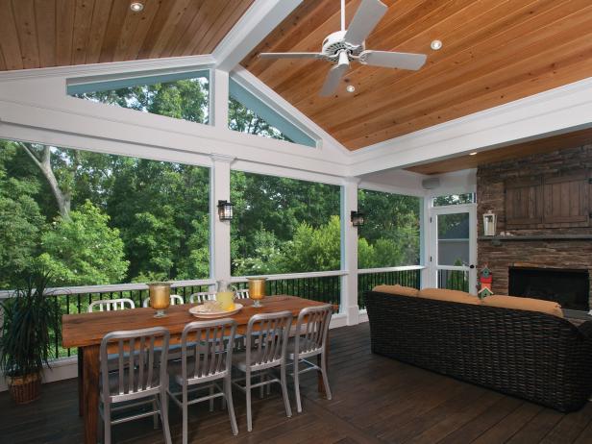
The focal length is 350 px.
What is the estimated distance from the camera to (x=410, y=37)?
372 cm

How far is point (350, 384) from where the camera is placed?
360 centimetres

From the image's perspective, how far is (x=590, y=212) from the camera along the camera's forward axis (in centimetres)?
527

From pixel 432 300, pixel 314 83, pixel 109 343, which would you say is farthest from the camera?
pixel 314 83

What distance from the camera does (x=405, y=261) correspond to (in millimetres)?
7578

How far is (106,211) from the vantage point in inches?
163

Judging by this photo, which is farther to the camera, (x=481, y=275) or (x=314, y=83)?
(x=481, y=275)

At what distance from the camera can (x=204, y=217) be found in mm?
4832

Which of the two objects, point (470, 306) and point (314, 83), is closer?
point (470, 306)

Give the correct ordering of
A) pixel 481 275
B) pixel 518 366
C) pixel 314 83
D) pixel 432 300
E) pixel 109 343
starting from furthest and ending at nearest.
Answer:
pixel 481 275, pixel 314 83, pixel 432 300, pixel 518 366, pixel 109 343

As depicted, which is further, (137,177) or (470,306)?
(137,177)

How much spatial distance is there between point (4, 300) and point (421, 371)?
14.3ft

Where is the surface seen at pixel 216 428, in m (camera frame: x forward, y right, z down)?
(2.79, -0.63, 1.63)

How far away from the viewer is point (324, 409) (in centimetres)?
309

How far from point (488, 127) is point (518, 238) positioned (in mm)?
2609

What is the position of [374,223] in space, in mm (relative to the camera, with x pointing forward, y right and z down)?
(7125, 1576, 29)

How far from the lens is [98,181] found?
4090 millimetres

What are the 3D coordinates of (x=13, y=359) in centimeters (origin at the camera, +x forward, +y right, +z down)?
(315, -251, 123)

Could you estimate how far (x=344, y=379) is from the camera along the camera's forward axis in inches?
148

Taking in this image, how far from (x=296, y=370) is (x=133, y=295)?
7.86 feet

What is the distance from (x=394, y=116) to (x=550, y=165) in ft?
9.52

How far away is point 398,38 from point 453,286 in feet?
17.8

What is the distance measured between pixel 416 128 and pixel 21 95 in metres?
4.68
